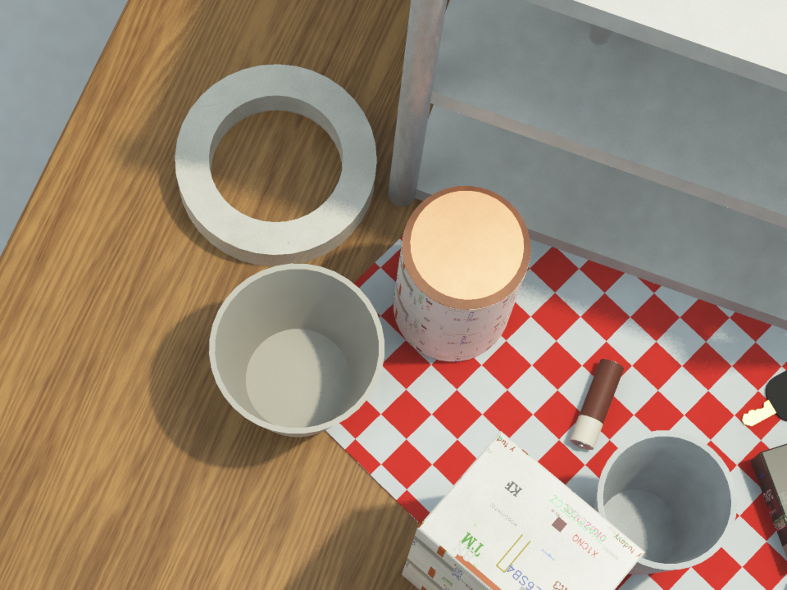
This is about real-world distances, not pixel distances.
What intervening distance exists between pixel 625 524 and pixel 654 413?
0.066 m

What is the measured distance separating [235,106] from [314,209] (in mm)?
74

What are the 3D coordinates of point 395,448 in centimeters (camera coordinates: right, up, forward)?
(0.1, -8.6, 111.3)

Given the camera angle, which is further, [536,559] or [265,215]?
[265,215]

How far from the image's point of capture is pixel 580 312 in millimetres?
1138

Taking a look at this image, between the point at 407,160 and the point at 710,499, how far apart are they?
240 millimetres

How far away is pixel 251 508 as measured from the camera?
1103 millimetres

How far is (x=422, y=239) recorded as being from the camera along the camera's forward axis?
101.8 centimetres

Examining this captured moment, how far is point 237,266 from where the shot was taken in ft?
3.737

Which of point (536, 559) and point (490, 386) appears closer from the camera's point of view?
point (536, 559)

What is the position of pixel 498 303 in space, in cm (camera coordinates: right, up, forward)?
(5.3, -0.4, 101.8)

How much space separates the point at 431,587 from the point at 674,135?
0.269 m

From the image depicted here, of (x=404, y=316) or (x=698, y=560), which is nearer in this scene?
(x=698, y=560)

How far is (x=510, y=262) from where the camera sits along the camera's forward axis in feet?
3.335

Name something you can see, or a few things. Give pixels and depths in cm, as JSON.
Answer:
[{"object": "cup", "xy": [668, 499], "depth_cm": 109.9}]

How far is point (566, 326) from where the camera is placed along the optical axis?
113.5cm

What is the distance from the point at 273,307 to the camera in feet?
3.587

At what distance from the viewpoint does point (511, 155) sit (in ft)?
3.753
